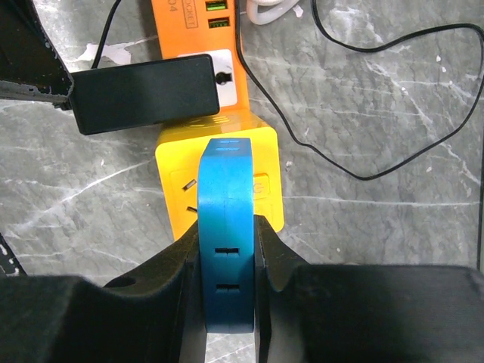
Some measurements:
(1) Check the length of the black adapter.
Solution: 7.0 cm.
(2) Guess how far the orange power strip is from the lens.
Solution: 19.0 cm.
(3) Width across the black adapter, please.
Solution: 2.9 cm.
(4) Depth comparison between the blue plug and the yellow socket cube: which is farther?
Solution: The yellow socket cube.
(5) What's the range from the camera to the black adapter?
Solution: 15.7 cm.
